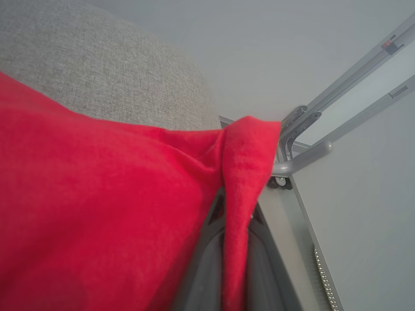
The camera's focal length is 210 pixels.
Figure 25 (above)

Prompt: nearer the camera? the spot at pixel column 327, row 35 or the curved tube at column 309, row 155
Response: the spot at pixel column 327, row 35

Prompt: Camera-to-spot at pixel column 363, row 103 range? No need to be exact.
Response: 554 millimeters

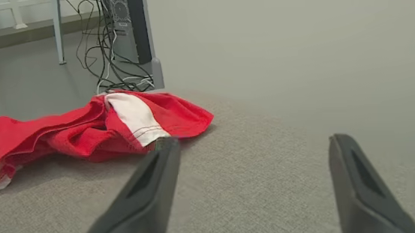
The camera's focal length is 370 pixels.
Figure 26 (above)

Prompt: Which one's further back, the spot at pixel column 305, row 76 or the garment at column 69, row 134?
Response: the spot at pixel column 305, row 76

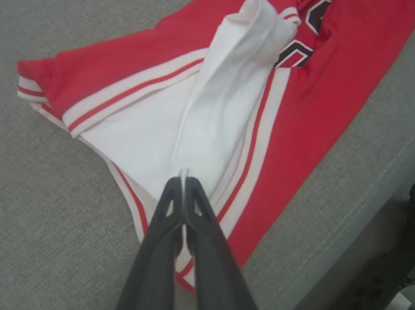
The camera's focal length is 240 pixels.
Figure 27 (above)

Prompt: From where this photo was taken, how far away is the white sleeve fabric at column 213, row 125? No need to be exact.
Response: 145 millimeters

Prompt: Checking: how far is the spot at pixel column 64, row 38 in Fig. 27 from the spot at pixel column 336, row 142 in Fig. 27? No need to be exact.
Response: 244 millimeters

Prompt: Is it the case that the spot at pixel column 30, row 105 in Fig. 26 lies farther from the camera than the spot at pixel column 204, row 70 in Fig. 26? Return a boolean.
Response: true

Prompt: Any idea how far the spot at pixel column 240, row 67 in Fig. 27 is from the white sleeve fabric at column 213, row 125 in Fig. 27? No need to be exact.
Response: 42 millimeters

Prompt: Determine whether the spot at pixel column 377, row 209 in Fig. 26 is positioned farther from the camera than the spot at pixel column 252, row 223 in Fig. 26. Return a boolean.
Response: false

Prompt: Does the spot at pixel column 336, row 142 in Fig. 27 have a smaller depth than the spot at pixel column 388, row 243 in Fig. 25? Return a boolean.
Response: true

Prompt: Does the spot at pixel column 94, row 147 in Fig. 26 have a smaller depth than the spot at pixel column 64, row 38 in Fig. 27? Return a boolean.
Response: false

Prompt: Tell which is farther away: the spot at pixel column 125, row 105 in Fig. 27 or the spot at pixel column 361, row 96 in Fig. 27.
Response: the spot at pixel column 361, row 96 in Fig. 27

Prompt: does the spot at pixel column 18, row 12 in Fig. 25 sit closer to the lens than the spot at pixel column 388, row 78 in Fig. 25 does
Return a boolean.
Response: true

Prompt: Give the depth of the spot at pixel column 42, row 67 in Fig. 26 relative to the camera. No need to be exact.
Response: 1836 millimeters

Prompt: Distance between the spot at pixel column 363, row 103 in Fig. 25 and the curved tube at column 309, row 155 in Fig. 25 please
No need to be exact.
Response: 202 millimeters

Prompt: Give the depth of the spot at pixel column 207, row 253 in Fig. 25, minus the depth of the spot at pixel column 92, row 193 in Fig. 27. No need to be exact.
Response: -100 millimeters

